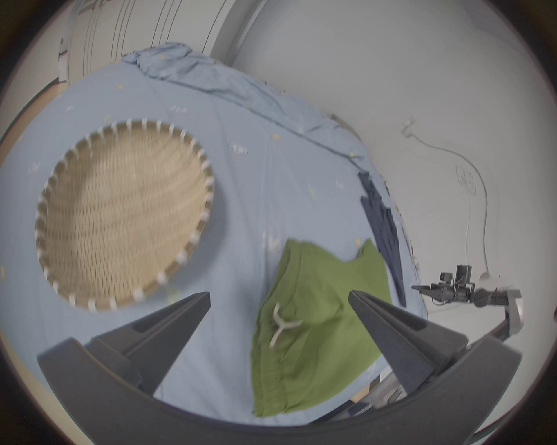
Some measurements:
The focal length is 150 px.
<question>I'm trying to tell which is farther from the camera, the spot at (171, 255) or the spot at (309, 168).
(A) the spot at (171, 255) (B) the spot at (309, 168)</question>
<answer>B</answer>
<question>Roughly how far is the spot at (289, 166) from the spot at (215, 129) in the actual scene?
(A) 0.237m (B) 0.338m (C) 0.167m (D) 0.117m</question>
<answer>A</answer>
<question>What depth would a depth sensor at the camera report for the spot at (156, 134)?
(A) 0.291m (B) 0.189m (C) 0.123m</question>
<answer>B</answer>
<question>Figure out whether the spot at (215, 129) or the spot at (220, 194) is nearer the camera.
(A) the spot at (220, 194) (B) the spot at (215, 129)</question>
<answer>A</answer>
